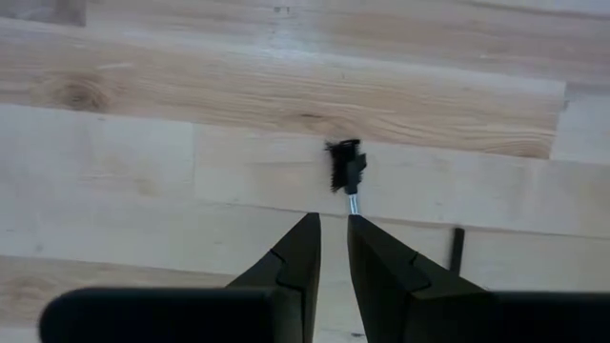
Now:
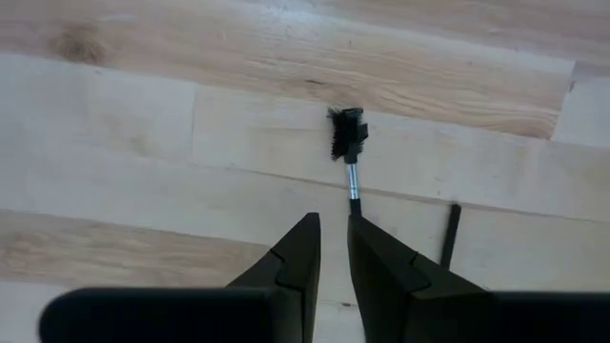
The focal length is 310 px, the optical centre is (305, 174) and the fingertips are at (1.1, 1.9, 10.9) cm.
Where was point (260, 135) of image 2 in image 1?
[260, 170]
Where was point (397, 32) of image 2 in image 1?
[390, 64]
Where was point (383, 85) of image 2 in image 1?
[379, 115]
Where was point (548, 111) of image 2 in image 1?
[544, 132]
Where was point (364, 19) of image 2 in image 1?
[357, 53]
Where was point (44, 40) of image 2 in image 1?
[47, 91]
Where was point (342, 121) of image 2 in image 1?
[340, 153]
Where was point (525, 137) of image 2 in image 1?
[524, 158]
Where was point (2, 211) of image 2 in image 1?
[5, 257]
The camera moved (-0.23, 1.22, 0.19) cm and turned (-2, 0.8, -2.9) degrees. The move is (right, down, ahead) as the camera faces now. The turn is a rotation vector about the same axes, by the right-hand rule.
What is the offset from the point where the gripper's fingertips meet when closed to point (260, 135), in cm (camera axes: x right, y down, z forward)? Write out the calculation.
Match in image 1: (260, 170)
Lens distortion: small
Corrected for the turn = (260, 170) rotated by (2, -0.8, 2.9) degrees = (256, 157)
Shift in y = 157 - 135 = 22 px
Pixels from centre = 157 - 174 = -17 px
Depth = (focal length * move down - pixels from centre * move ahead) / shift = (310 * 1.22 - (-17) * 0.19) / 22 = (378.2 - (-3.23)) / 22 = 381.43 / 22 = 17.3 cm
Right of the camera = (x - centre x) * depth / focal length = (260 - 305) * 17.3 / 310 = -2.5 cm
Down from the camera = (y - centre y) * depth / focal length = (135 - 174) * 17.3 / 310 = -2.2 cm
Offset = (right, down, depth) - fingertips = (-2.5, -2.2, 17.3) - (1.1, 1.9, 10.9) = (-3.6, -4.1, 6.4) cm
Would closing now pinch that exact spot? no
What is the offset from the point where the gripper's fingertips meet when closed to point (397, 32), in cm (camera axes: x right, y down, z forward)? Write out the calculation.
Match in image 1: (390, 64)
Lens distortion: small
Corrected for the turn = (390, 64) rotated by (2, -0.8, 2.9) degrees = (392, 57)
Shift in y = 57 - 32 = 25 px
Pixels from centre = 57 - 174 = -117 px
Depth = (focal length * move down - pixels from centre * move ahead) / shift = (310 * 1.22 - (-117) * 0.19) / 25 = (378.2 - (-22.23)) / 25 = 400.43 / 25 = 16.0 cm
Right of the camera = (x - centre x) * depth / focal length = (397 - 305) * 16.0 / 310 = 4.7 cm
Down from the camera = (y - centre y) * depth / focal length = (32 - 174) * 16.0 / 310 = -7.3 cm
Offset = (right, down, depth) - fingertips = (4.7, -7.3, 16.0) - (1.1, 1.9, 10.9) = (3.6, -9.2, 5.1) cm
Would closing now pinch that exact spot? no
